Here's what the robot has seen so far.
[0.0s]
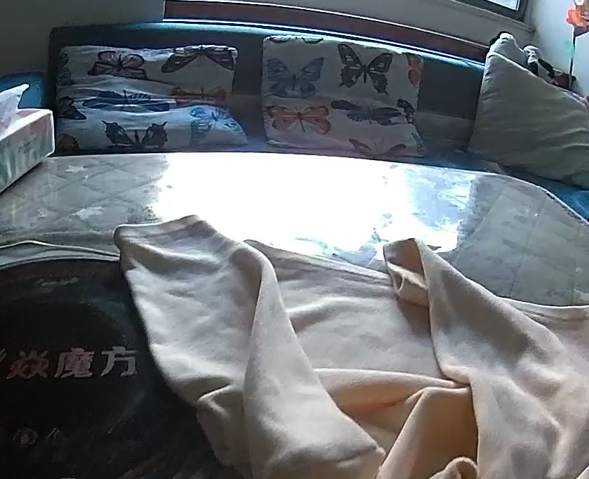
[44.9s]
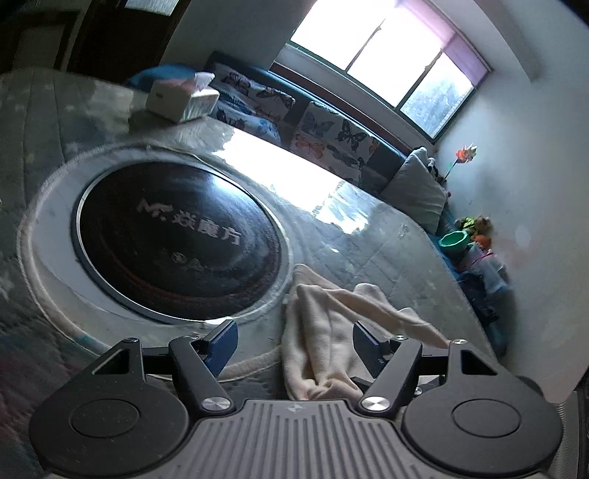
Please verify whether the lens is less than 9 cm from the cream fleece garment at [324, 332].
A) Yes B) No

B

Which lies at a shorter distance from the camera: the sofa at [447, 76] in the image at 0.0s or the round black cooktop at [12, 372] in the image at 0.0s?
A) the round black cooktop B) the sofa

A

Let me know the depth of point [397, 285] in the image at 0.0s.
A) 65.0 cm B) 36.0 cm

B

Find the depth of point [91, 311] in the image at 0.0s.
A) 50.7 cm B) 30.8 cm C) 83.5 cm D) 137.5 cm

B

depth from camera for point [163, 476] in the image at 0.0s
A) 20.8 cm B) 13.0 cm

A

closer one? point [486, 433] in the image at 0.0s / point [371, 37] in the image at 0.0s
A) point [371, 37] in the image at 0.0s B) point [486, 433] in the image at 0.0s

B

